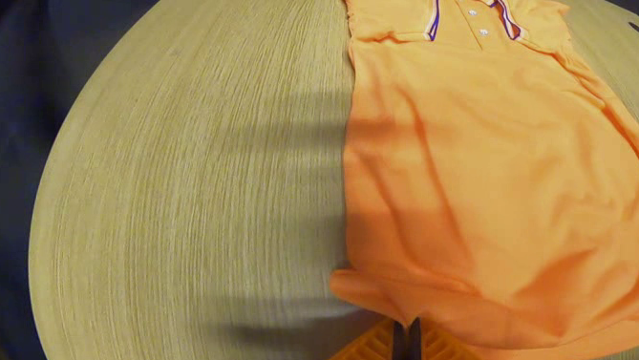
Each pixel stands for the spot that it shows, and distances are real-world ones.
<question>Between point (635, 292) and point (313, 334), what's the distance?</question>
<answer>231 mm</answer>
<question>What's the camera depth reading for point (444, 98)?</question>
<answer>222 mm</answer>
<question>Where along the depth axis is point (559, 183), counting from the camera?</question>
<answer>174 mm</answer>
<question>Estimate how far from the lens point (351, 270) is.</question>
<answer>171 mm</answer>
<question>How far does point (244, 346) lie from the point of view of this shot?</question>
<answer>159 mm</answer>
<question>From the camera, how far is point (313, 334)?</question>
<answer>158 mm</answer>
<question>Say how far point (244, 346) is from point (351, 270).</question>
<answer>88 mm</answer>
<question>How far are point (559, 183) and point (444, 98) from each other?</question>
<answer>119 mm</answer>
